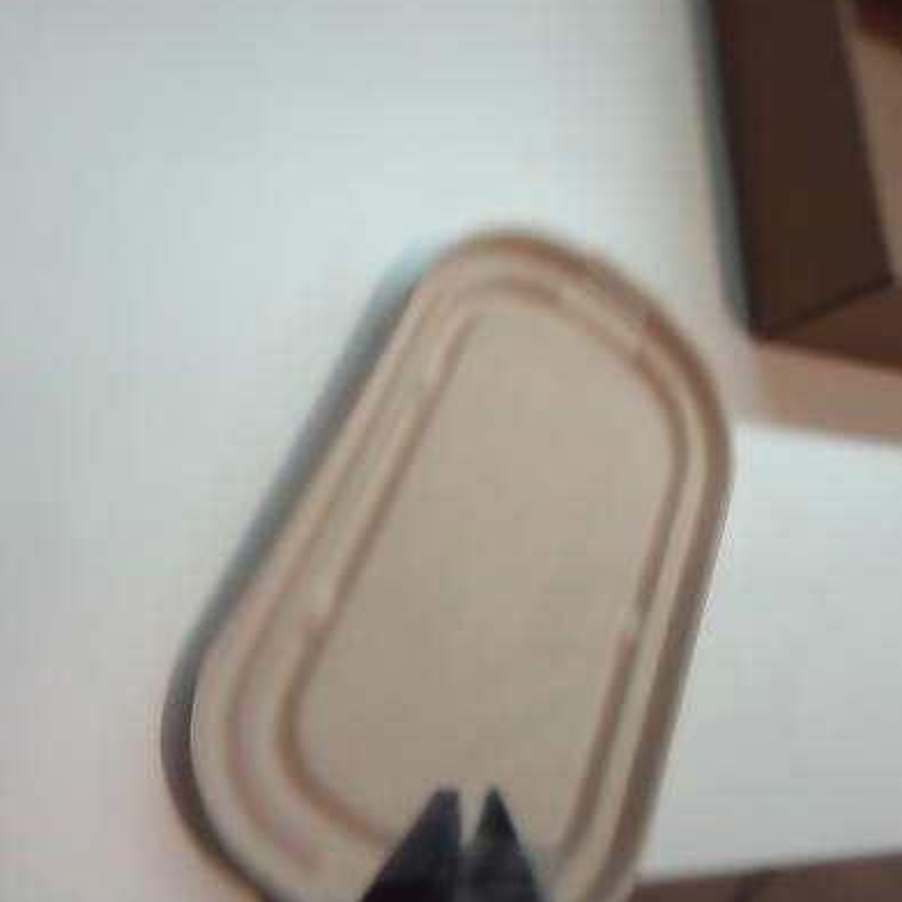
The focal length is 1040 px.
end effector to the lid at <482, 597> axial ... 6.1 in
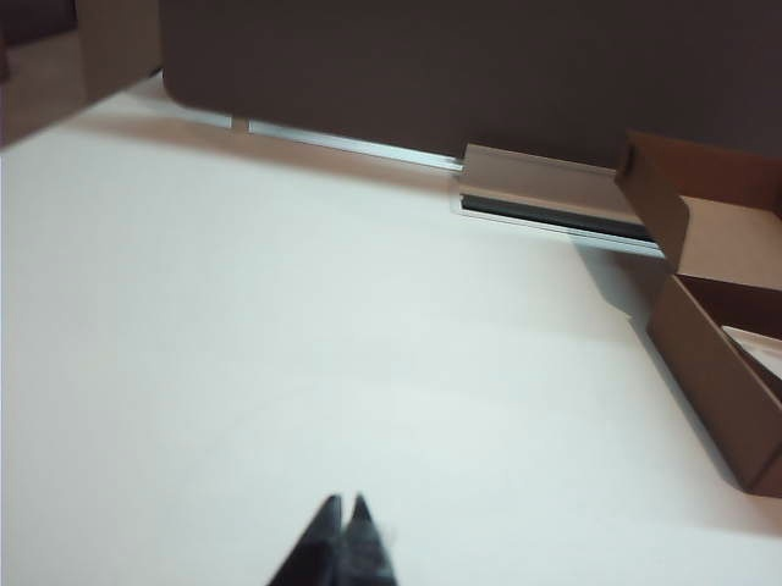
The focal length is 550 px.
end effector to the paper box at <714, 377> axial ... 10.9 in
